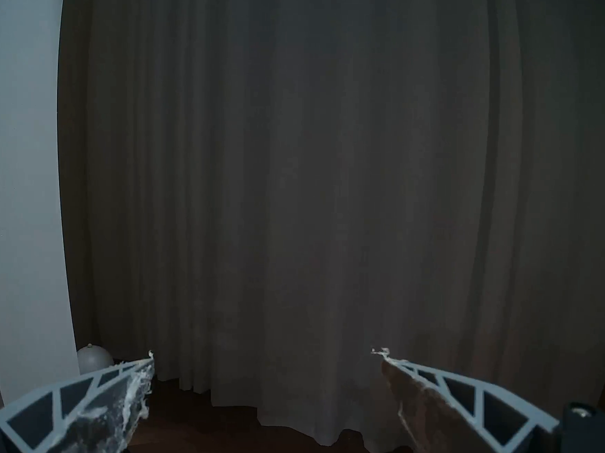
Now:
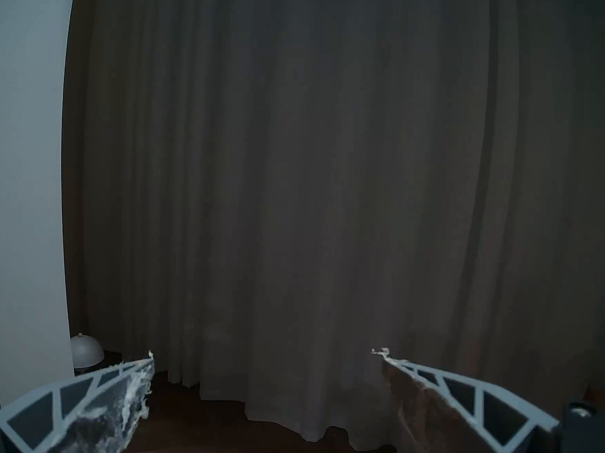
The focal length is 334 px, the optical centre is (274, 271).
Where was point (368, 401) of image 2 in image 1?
[381, 403]
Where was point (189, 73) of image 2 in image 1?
[186, 78]
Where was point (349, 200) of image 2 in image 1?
[354, 198]
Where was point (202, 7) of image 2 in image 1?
[196, 11]
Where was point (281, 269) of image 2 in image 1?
[288, 272]
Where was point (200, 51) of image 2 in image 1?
[196, 56]
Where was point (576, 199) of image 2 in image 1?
[586, 186]
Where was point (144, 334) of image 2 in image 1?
[154, 344]
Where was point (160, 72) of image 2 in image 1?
[158, 79]
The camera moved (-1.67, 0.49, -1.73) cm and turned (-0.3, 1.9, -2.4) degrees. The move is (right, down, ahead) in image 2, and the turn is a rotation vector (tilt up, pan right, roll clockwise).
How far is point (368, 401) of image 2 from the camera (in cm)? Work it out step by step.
Match in image 1: (381, 403)
Lens distortion: small
Corrected for the turn = (381, 403) rotated by (0.3, -1.9, 2.4) degrees = (363, 404)
Disparity in x = 363 - 368 = -5 px, too small to triangulate
Estimated depth ≈ 119.3 cm
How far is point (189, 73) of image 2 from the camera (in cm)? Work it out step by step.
Match in image 1: (186, 78)
Lens distortion: too large to triangulate
Estimated depth ≈ 127.3 cm
